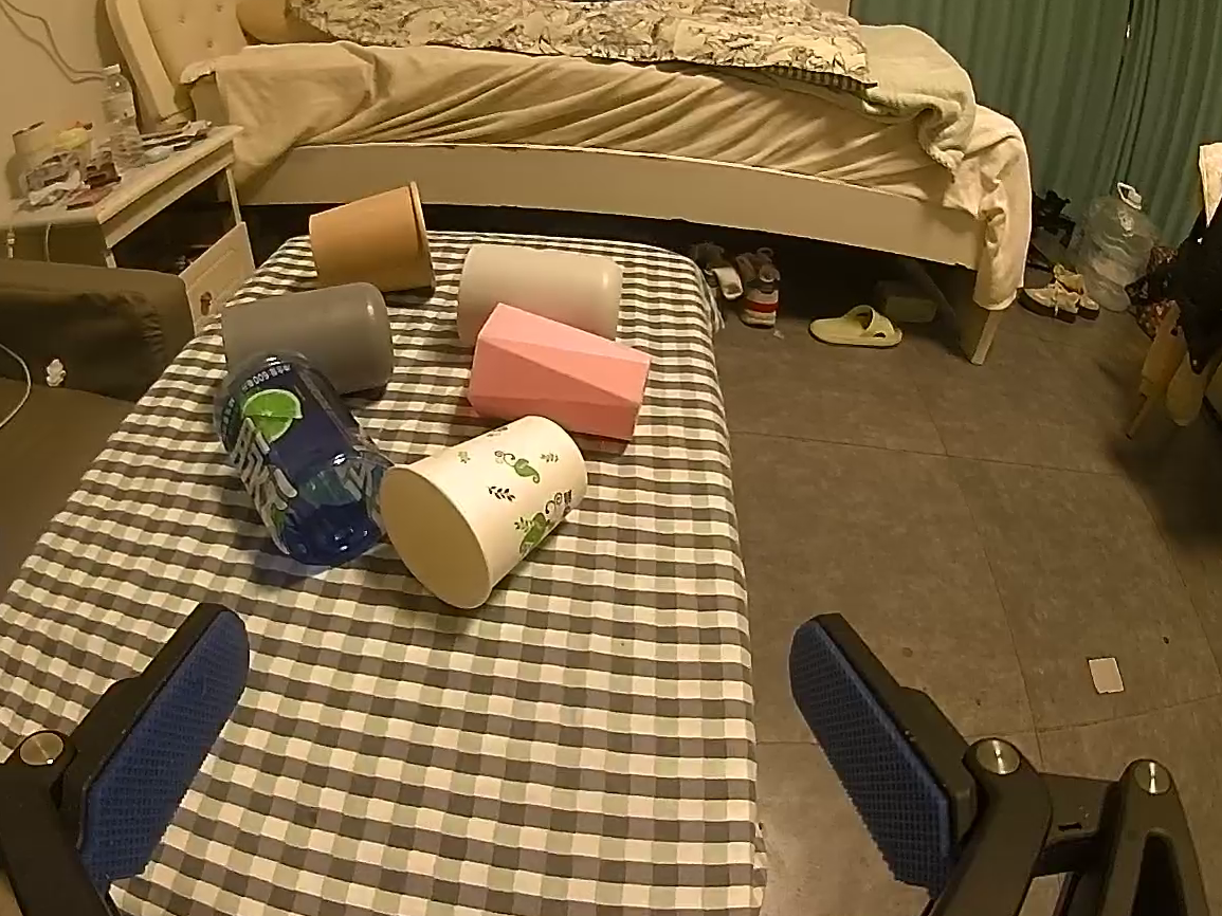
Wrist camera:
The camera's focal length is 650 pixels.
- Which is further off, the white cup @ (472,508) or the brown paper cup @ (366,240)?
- the brown paper cup
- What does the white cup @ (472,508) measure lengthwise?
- 97 millimeters
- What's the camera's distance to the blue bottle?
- 281 millimeters
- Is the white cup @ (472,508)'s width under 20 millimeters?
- no
